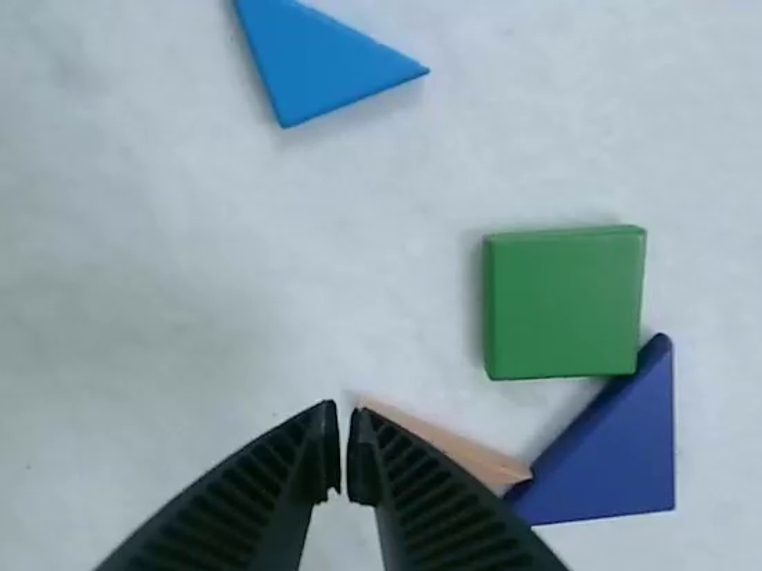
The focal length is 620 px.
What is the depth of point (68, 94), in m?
0.143
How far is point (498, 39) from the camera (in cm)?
13.7
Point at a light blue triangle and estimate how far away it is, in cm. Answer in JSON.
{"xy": [320, 58], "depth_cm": 13.2}
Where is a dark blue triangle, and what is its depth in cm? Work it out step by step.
Pixel: (610, 458)
Endpoints: (581, 413), (675, 502)
Size in pixels = sqrt((675 - 581)^2 + (502 - 413)^2) = 129 px
Physical size ≈ 3.3 cm
Distance from the camera = focal length * physical size / size in pixels = 620 * 3.3 / 129 = 15.9 cm
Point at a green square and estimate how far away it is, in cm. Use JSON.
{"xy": [564, 303], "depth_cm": 14.5}
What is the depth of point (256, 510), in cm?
9.7
